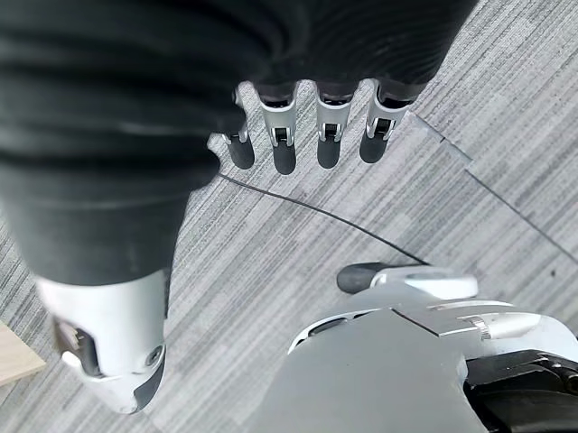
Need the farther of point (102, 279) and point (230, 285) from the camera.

point (230, 285)

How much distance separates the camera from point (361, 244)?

around 23.5 in

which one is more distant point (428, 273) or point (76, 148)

point (428, 273)

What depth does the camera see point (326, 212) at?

around 24.1 in

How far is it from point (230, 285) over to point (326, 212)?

around 10.8 in

